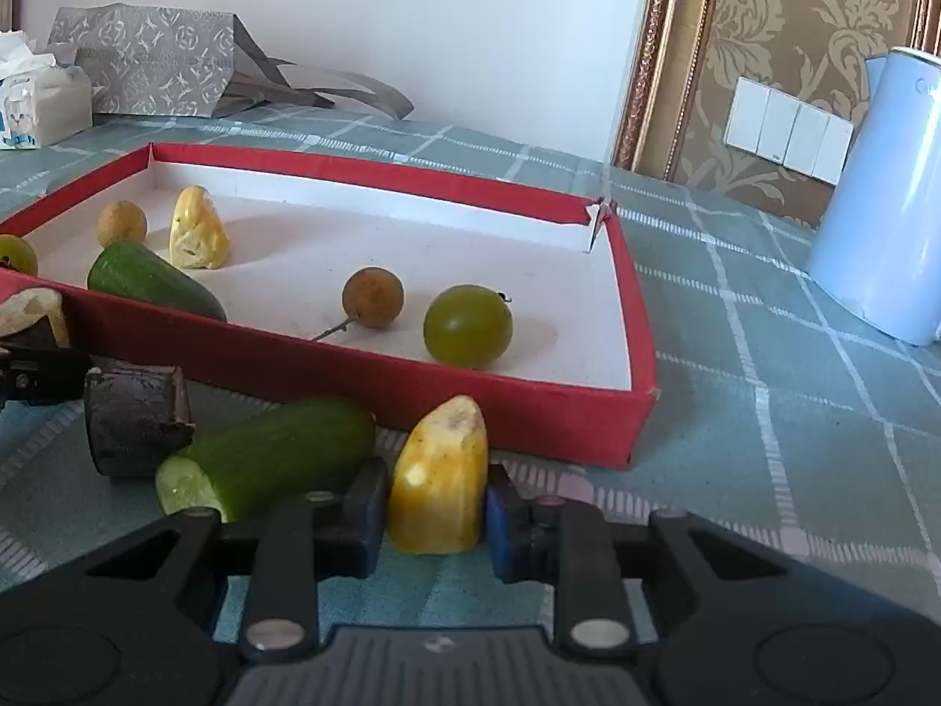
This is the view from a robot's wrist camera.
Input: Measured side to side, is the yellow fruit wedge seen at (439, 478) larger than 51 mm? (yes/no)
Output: no
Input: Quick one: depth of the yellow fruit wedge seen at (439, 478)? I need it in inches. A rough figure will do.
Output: Estimated at 5 in.
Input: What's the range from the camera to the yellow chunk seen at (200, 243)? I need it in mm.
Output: Close to 256 mm.
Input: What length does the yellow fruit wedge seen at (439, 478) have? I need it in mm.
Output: 38 mm.
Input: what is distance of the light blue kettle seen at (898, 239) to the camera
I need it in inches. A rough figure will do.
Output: The camera is 13 in from the light blue kettle seen at (898, 239).
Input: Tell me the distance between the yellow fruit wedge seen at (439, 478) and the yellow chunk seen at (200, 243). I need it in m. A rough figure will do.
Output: Best guess: 0.19 m.
